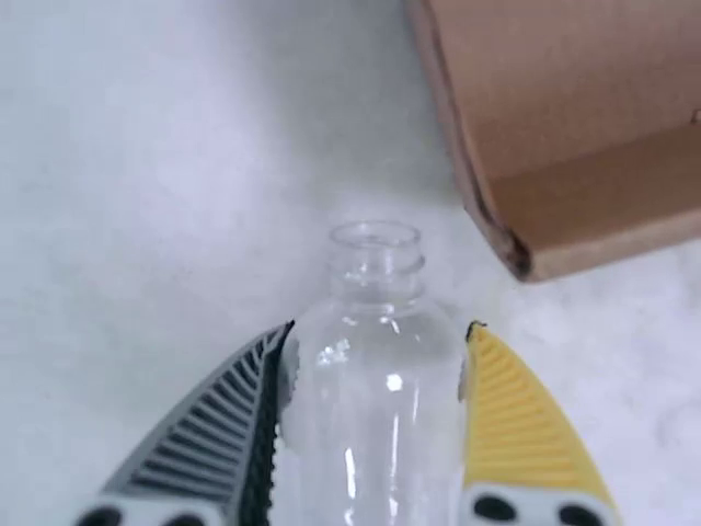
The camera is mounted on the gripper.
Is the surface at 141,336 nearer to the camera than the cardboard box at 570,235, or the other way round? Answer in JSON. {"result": "cardboard box at 570,235"}
